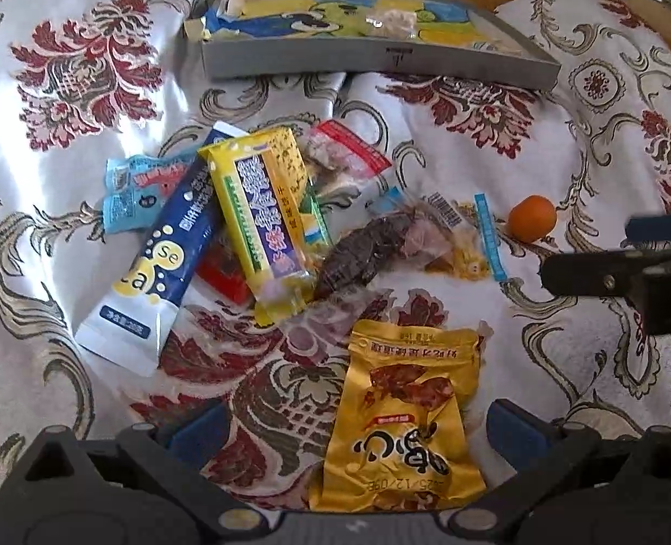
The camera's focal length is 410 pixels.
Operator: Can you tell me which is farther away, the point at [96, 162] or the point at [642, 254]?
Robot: the point at [96, 162]
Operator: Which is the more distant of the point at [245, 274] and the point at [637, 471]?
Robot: the point at [245, 274]
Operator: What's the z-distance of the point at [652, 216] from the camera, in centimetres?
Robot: 18.3cm
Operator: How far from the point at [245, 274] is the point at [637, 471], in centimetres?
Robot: 19.3cm
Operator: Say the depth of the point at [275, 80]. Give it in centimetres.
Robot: 33.3cm
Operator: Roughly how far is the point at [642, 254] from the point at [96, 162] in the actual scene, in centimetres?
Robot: 31.2cm
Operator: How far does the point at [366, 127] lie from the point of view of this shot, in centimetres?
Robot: 28.5cm
